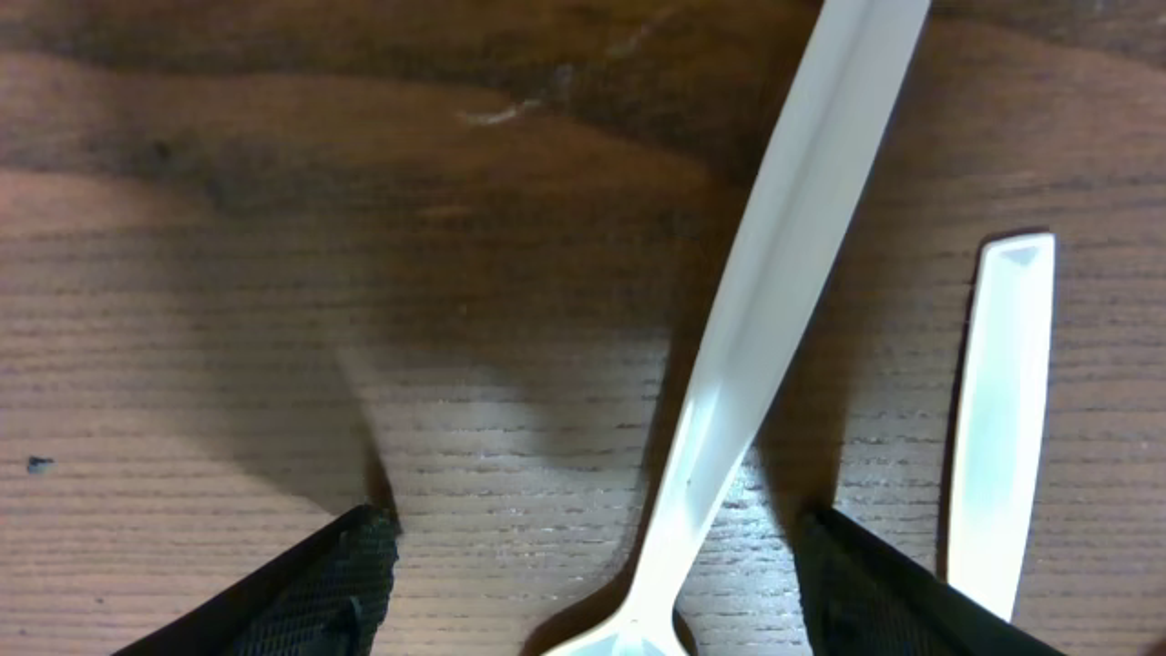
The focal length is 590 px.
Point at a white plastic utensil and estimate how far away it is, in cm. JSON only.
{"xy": [1006, 361], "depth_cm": 7.9}
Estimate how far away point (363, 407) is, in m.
0.09
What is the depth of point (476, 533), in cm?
9.8
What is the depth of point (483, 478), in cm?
9.2
